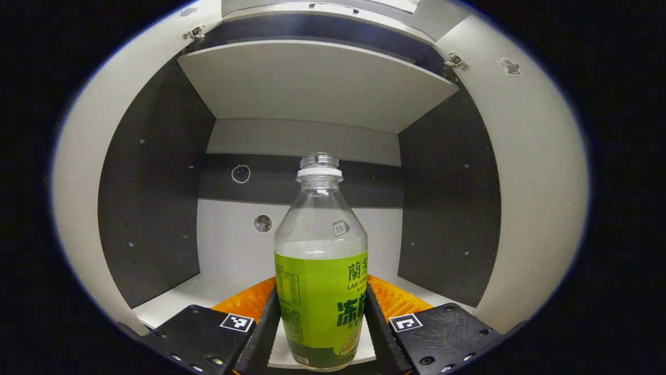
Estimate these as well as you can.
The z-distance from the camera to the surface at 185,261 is 8.9 inches.
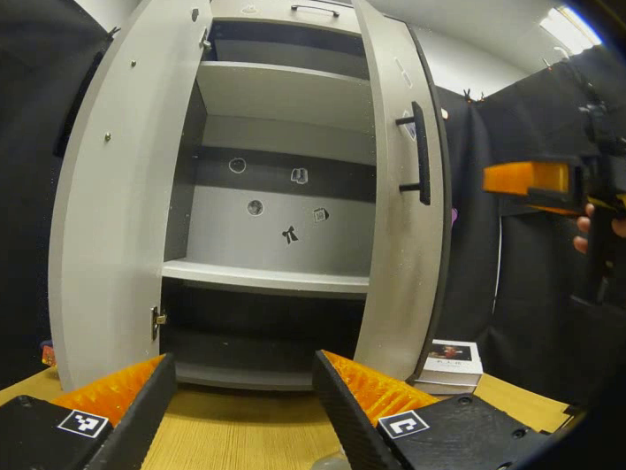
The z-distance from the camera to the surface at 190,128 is 19.2 inches.
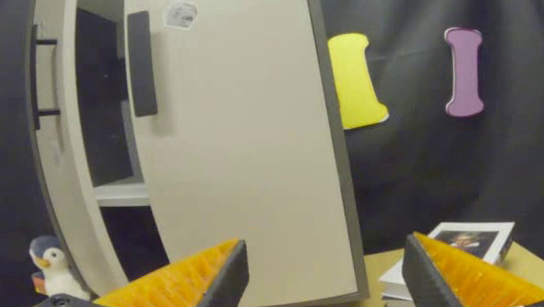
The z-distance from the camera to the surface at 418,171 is 35.0 inches.
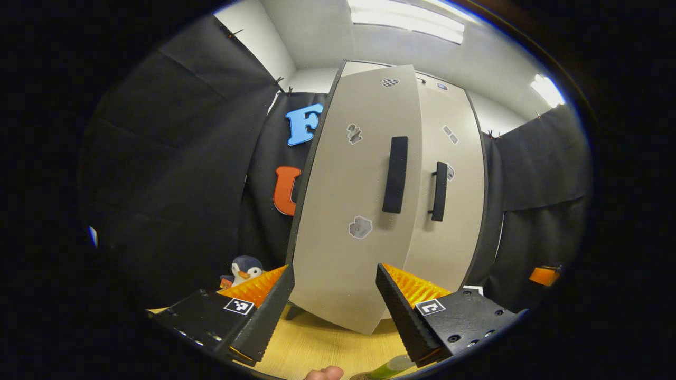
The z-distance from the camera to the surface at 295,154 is 37.4 inches.
